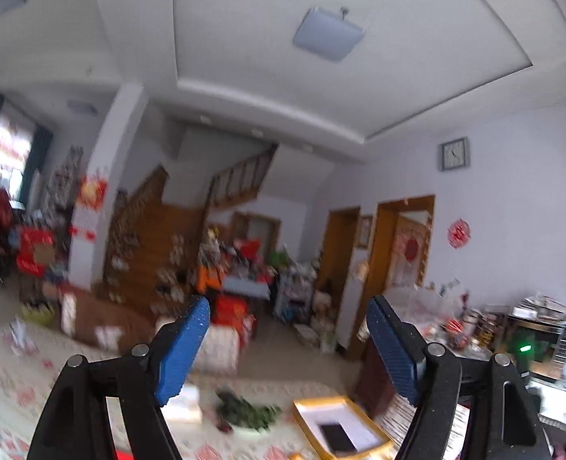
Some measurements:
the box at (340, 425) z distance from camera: 0.64 m
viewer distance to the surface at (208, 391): 0.75 m
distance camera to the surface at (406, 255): 3.19 m
